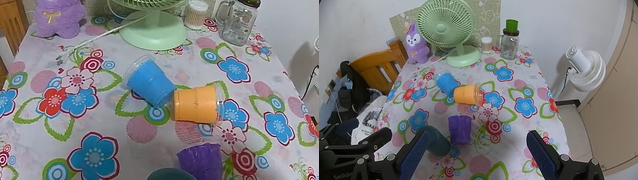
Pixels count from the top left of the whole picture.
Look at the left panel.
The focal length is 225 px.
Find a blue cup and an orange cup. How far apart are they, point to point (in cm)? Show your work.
Blue cup: pixel (150, 83), depth ≈ 38.7 cm
Orange cup: pixel (194, 104), depth ≈ 36.5 cm
Offset across the image ≈ 8.1 cm
Depth offset = 38.7 − 36.5 = 2.2 cm
Distance = √(offset across the image² + depth offset²) = √(8.1² + 2.2²) = 8.4 cm
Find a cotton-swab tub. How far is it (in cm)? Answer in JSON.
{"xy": [196, 12], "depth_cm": 53.7}
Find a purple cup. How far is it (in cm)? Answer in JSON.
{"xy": [202, 168], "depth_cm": 29.6}
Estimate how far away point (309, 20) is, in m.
0.621
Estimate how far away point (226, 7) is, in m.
0.505
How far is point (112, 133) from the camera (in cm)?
38.9
